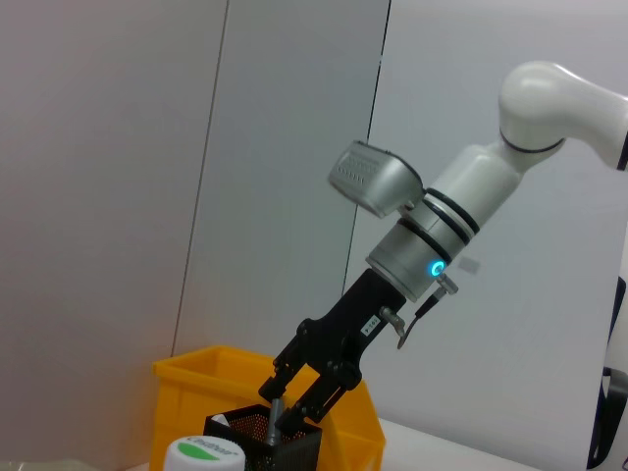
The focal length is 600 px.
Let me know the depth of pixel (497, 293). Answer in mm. 903
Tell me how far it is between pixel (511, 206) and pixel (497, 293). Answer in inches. 5.2
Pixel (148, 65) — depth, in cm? 56.4
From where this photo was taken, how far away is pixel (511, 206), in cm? 90.0
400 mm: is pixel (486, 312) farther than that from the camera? Yes.
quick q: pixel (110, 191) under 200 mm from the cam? No.
